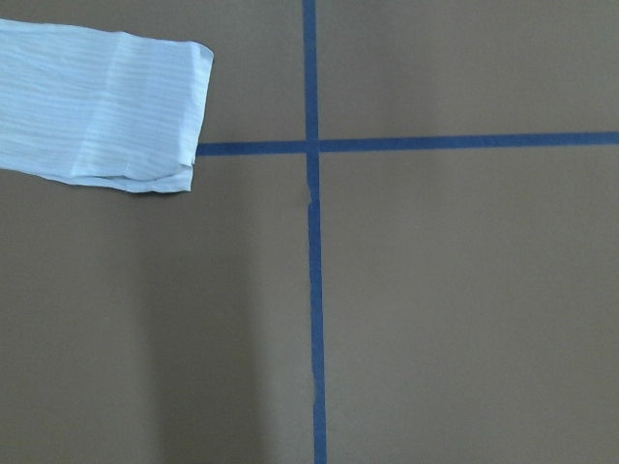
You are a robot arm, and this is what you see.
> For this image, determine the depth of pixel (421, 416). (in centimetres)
Around 36.1 centimetres
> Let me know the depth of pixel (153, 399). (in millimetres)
Around 360 millimetres
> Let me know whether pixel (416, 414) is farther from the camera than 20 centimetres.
Yes
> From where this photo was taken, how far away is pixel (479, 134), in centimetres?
Around 35.5 centimetres
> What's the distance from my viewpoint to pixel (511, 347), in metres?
Around 0.359 metres
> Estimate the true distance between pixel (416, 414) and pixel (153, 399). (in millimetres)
Around 212 millimetres
